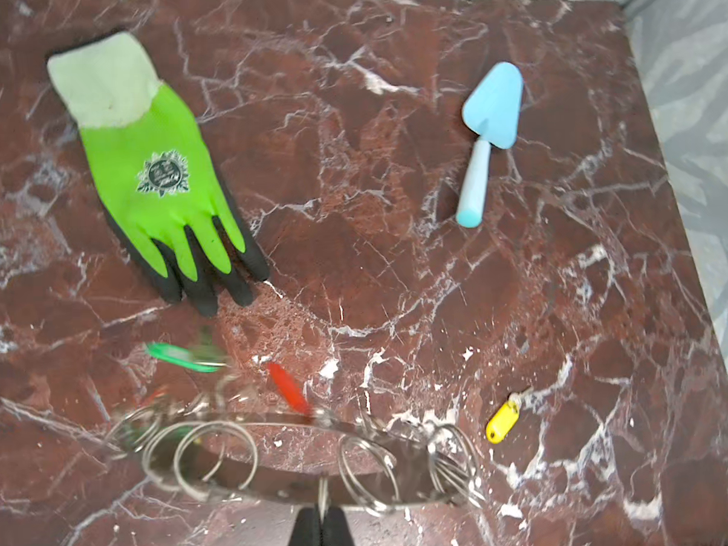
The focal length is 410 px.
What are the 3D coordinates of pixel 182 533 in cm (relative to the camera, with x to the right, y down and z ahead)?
(-14.8, 19.8, 30.6)

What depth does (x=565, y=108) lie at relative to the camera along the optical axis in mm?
578

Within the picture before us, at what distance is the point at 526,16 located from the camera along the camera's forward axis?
1.905ft

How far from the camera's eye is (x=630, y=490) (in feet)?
1.65

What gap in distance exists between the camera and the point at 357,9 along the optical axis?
0.47m

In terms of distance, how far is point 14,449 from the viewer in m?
0.27

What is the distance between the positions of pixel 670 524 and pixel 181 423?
582mm

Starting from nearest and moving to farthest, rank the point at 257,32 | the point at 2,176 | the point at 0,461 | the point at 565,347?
the point at 0,461 < the point at 2,176 < the point at 257,32 < the point at 565,347

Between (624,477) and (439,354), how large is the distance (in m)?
0.28

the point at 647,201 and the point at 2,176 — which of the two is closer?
the point at 2,176

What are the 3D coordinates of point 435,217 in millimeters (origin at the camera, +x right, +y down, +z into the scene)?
(76, -55, 463)

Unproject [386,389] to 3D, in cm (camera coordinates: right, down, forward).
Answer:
(2.0, 10.8, 40.2)

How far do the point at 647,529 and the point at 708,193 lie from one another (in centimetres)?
45.0

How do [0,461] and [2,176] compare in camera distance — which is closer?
[0,461]

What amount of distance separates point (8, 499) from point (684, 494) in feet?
2.35

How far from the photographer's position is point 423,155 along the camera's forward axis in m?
0.47

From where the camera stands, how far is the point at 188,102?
1.234 feet

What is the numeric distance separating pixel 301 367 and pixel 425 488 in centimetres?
16.9

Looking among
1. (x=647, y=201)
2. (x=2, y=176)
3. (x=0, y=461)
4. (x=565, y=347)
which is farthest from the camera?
(x=647, y=201)

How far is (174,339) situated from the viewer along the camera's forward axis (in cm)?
33.2

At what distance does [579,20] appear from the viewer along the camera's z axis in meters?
0.62

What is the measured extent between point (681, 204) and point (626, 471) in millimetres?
401

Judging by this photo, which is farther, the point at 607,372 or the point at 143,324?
the point at 607,372
